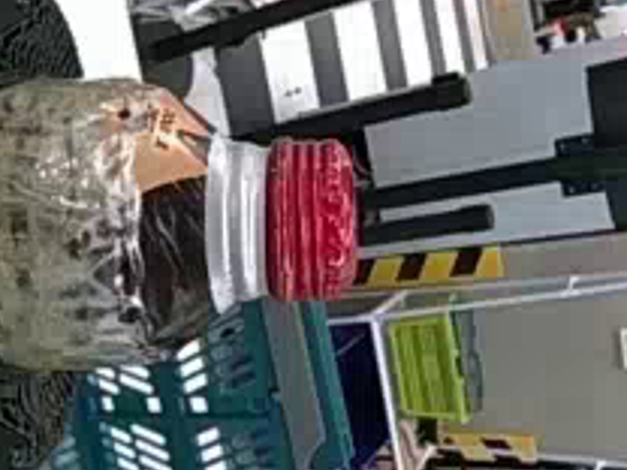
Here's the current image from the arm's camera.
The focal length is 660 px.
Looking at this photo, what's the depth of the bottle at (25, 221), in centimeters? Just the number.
13.7
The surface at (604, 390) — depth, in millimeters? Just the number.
2025
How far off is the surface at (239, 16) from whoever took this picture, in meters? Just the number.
1.747
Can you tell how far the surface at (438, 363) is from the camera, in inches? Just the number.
75.6
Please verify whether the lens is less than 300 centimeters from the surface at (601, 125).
Yes
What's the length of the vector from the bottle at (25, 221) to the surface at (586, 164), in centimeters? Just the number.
121.8
